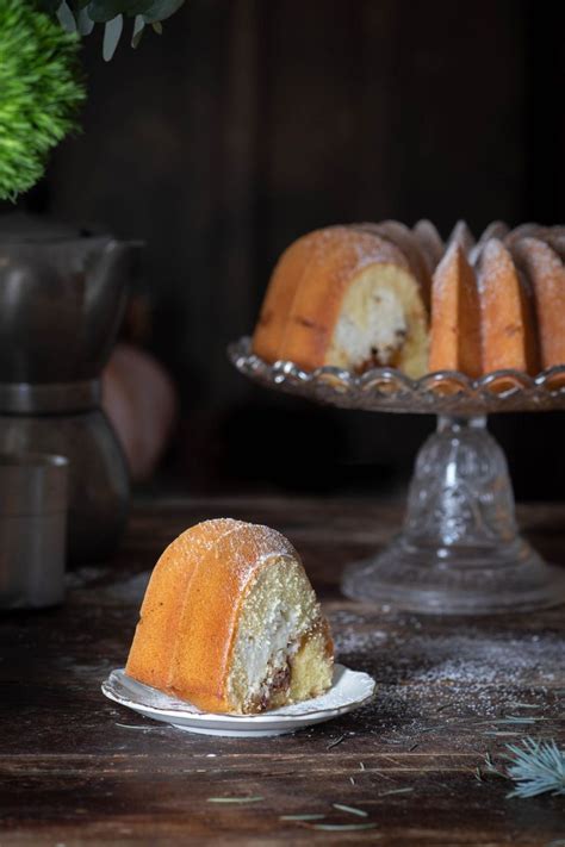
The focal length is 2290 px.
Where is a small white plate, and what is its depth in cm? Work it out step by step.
Location: (243, 724)
Endpoints: (110, 698), (370, 698)
Apparent size = 370 − 110 = 260 px
Physical size ≈ 14.1 cm
Depth = focal length × physical size ÷ apparent size = 2290 × 14.1 ÷ 260 = 124.2 cm
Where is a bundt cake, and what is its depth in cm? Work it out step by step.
Location: (233, 621)
Endpoints: (156, 566), (323, 690)
Apparent size = √((323 − 156)² + (690 − 566)²) = 208 px
Physical size ≈ 11.3 cm
Depth = focal length × physical size ÷ apparent size = 2290 × 11.3 ÷ 208 = 124.4 cm
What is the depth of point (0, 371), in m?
1.601
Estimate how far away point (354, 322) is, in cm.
158.7
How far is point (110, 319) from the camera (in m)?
1.633
